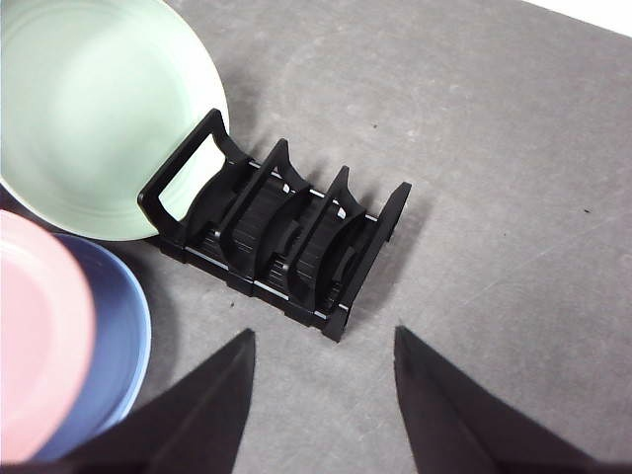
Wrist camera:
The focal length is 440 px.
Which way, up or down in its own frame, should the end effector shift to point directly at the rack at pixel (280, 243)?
down
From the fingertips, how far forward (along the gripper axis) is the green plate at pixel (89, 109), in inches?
approx. 10.2 inches
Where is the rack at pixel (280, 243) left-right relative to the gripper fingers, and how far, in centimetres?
left 3.8 centimetres
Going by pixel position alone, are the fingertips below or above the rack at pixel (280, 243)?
below
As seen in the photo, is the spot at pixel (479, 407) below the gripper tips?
yes
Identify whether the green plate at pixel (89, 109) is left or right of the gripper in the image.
left
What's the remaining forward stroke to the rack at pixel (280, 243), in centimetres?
approx. 25.6 centimetres
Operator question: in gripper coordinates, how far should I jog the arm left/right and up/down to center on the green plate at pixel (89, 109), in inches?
left 7.2 inches, up 1.5 inches
